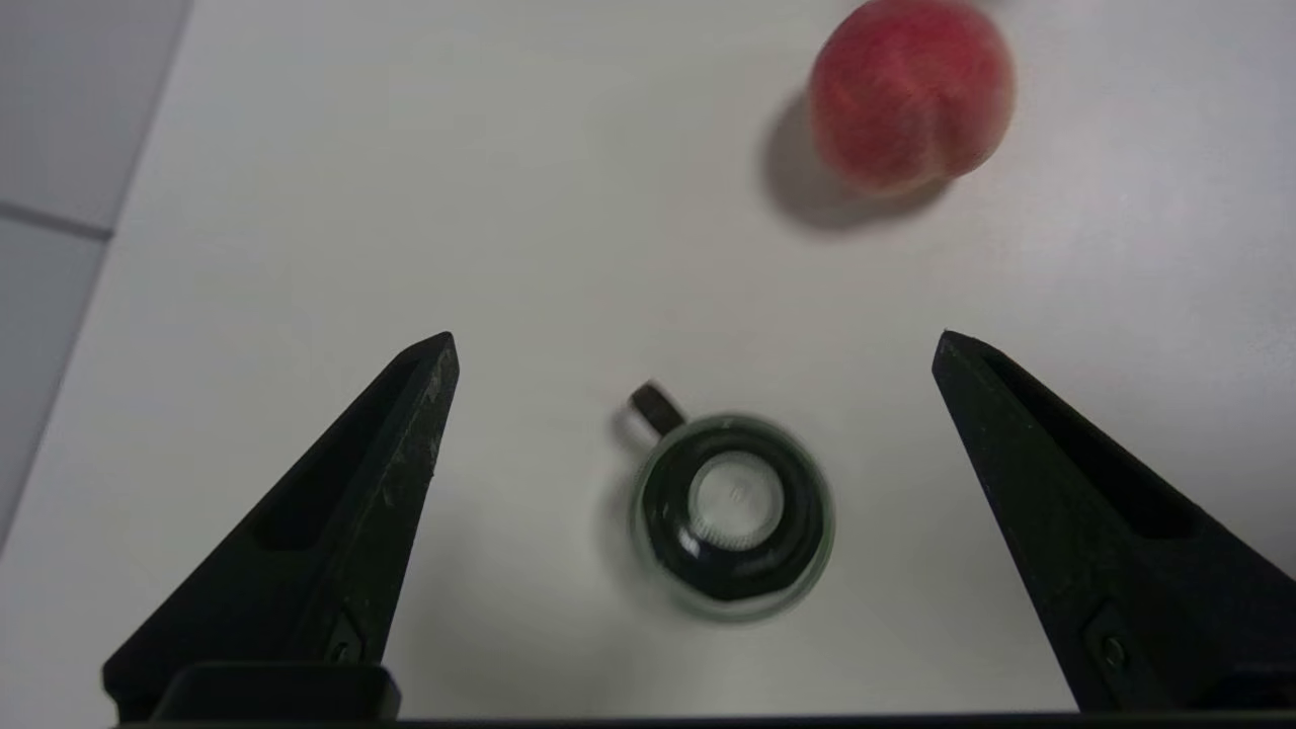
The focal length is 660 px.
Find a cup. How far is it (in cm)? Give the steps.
Location: (733, 511)
Edges: (732, 413), (732, 621)
Apparent size = 621 - 413 = 208 px
Real size ≈ 8.0 cm
Depth = focal length · real size / apparent size = 660 · 8.0 / 208 = 25.4 cm
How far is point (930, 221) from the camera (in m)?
0.278
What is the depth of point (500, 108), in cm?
32.6
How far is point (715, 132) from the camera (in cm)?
30.1
